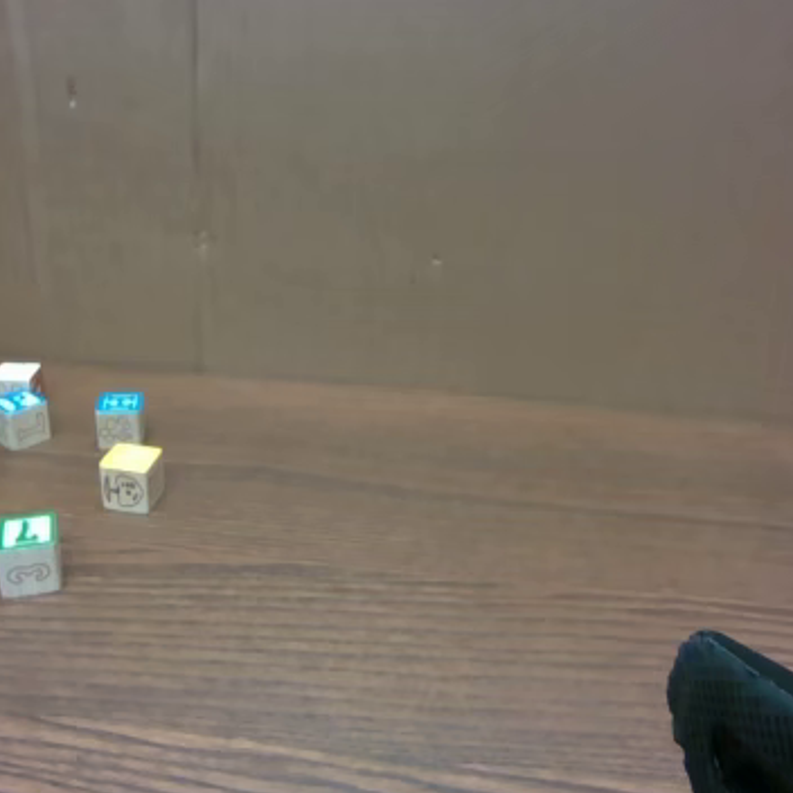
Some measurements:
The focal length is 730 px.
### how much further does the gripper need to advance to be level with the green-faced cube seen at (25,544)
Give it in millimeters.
231

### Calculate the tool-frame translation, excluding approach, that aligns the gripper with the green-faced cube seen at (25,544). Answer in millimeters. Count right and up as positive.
(-151, -148)

